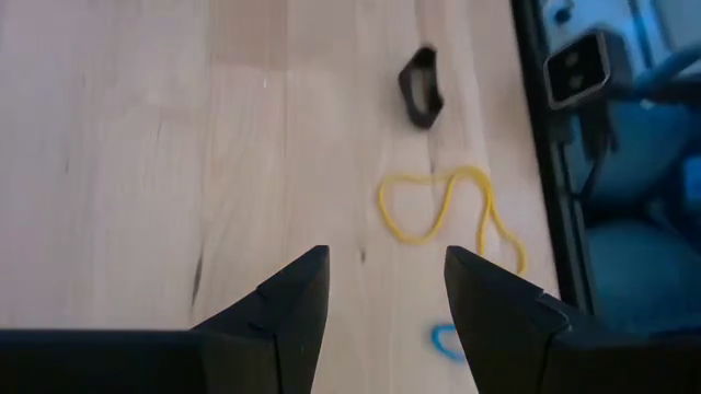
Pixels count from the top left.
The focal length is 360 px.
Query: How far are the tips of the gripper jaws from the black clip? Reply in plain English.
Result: Roughly 6.7in.
